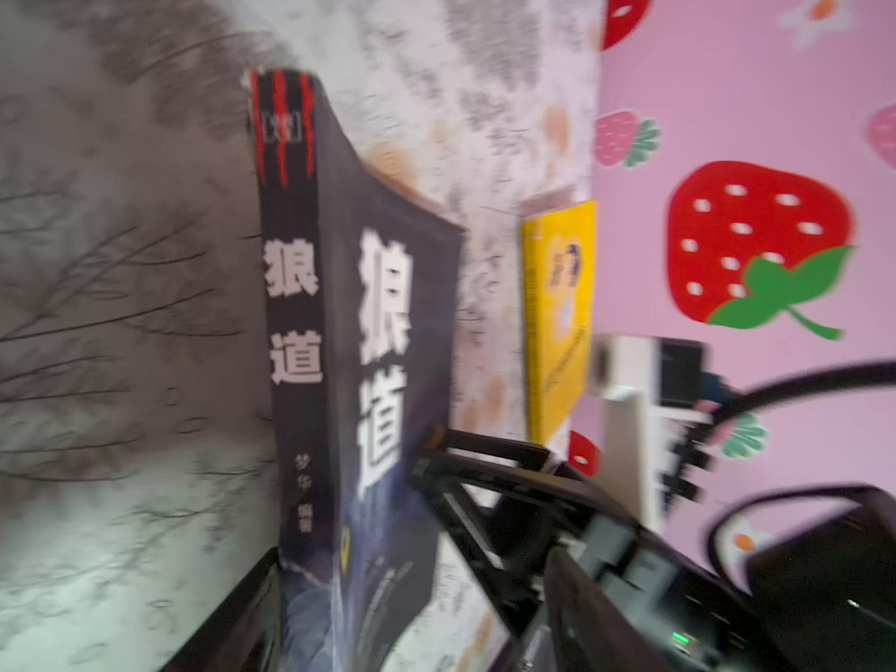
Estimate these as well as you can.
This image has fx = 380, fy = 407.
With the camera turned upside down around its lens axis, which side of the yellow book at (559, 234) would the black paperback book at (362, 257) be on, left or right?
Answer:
right
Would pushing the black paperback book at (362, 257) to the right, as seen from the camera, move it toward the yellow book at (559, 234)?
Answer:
yes
